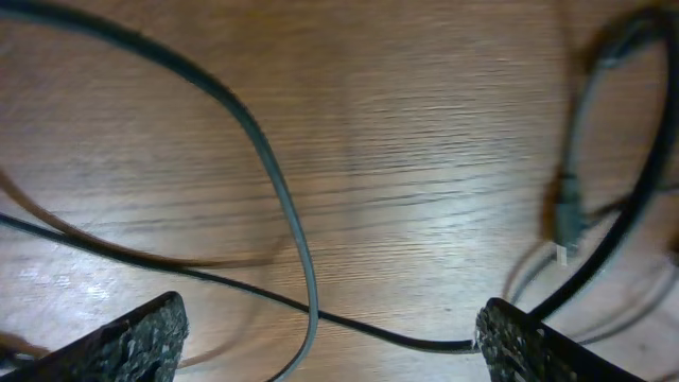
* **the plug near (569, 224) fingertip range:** 14cm
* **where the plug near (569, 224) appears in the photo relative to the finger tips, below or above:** above
